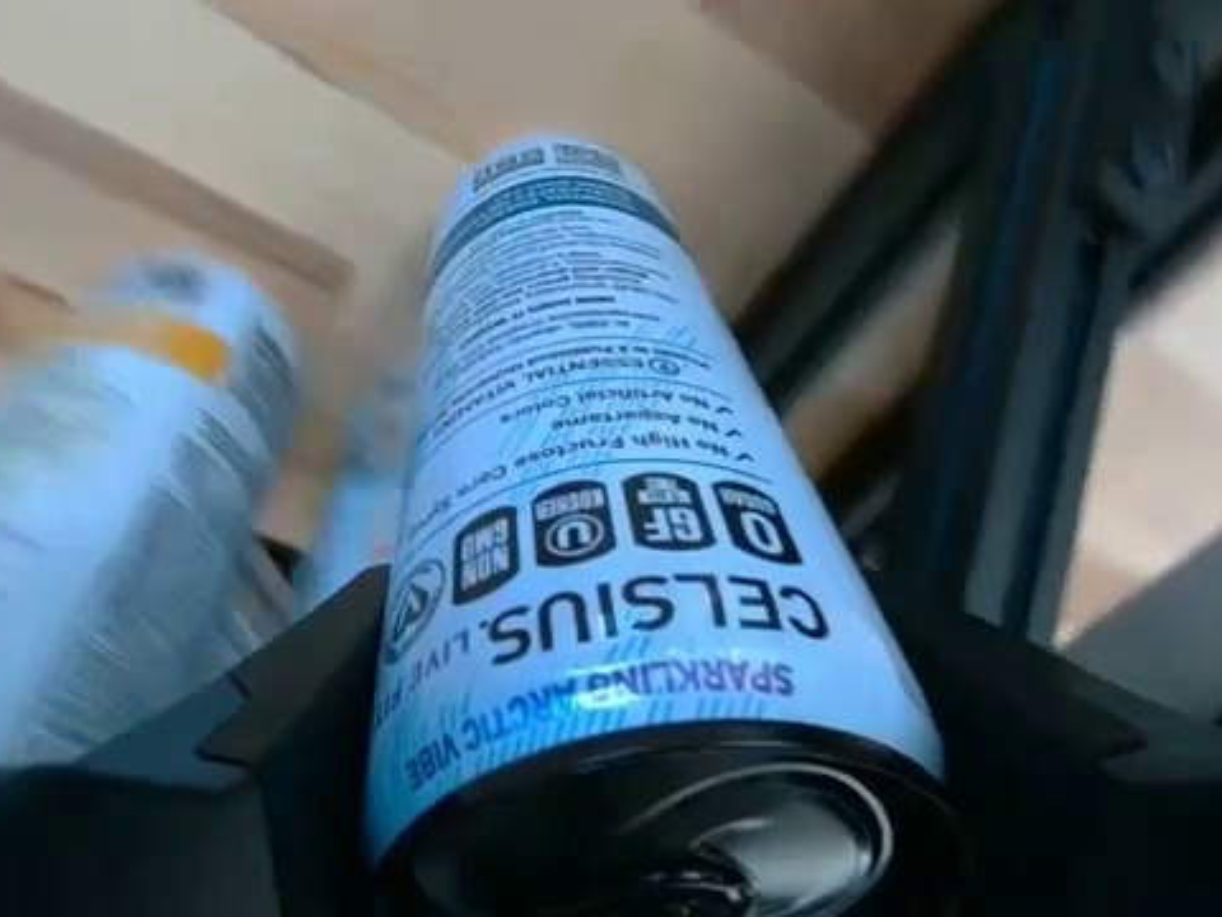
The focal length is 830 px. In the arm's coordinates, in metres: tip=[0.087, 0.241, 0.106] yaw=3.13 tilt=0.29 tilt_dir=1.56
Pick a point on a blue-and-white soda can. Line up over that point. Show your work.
Blue-and-white soda can: pixel (599, 510)
Going straight down, the gripper lands at: (593, 245)
Error right in the image ~ -0.006 m
Error up in the image ~ 0.032 m (measured in the arm's xy plane; from this camera angle, the point appears below the landing spot)
Image right, in the arm's axes = (cos(yaw), sin(yaw)) = (cos(3.13), sin(3.13)) = (-1.000, 0.012)
Image up, in the arm's axes = (-sin(yaw), cos(yaw)) = (-0.012, -1.000)
Move = error right * image right + error up * image up = -0.006 * (-1.000, 0.012) + 0.032 * (-0.012, -1.000) = (0.006, -0.032) m
Target = tip + move = (0.087, 0.241) + (0.006, -0.032) = (0.093, 0.209) m
Length of the move = sqrt(0.006**2 + (-0.032)**2) = 0.033 m
Lined up to begin with (within 0.02 m)? 0.033 >= 0.02, so no
